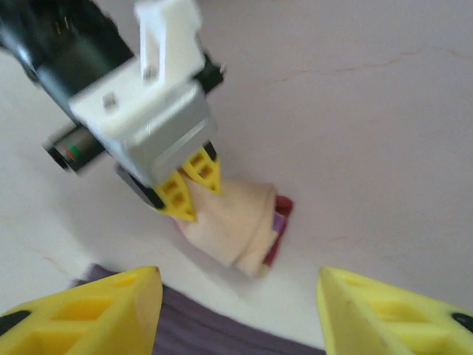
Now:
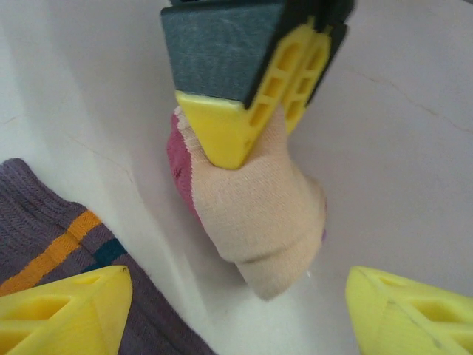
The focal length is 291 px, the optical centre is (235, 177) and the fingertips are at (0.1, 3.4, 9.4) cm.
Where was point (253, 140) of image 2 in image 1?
[190, 207]
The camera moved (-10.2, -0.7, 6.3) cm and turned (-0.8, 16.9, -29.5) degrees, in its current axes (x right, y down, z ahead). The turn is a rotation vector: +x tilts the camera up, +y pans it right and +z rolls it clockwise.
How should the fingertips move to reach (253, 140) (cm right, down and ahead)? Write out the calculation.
Same point in image 1: (190, 207)
Lens distortion: small
Without the rotation = (190, 207) rotated by (0.8, -16.9, 29.5) degrees = (90, 154)
Disparity in x = 90 - 253 = -163 px
Pixels from centre = 90 - 235 = -145 px
Depth = (focal length * move right - pixels from centre * move ahead) / disparity = (291 * (-10.2) - (-145) * 6.3) / (-163) = (-2968.2 - (-913.5)) / (-163) = -2054.7 / (-163) = 12.6 cm
Right of the camera = (x - centre x) * depth / focal length = (253 - 235) * 12.6 / 291 = 0.8 cm
Down from the camera = (y - centre y) * depth / focal length = (140 - 177) * 12.6 / 291 = -1.6 cm
From the fingertips = (right, down, depth) - fingertips = (0.8, -1.6, 12.6) - (0.1, 3.4, 9.4) = (0.7, -5.0, 3.2) cm
Between the fingers? no
